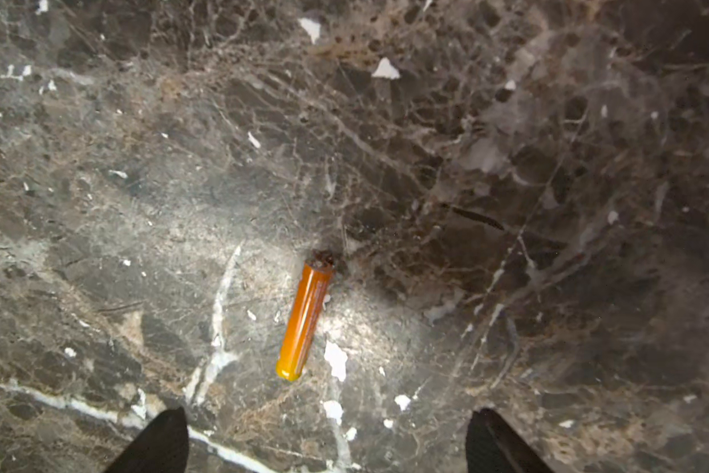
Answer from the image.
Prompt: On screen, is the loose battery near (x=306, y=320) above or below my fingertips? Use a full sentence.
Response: The loose battery near (x=306, y=320) appears above the fingertips in the 2D image.

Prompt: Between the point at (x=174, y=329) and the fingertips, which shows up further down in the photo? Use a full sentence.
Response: The fingertips are further down in the photo.

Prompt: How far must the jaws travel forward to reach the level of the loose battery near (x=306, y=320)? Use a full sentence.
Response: The forward distance from the fingertips along the tool axis to the loose battery near (x=306, y=320) is 0.044 meters.

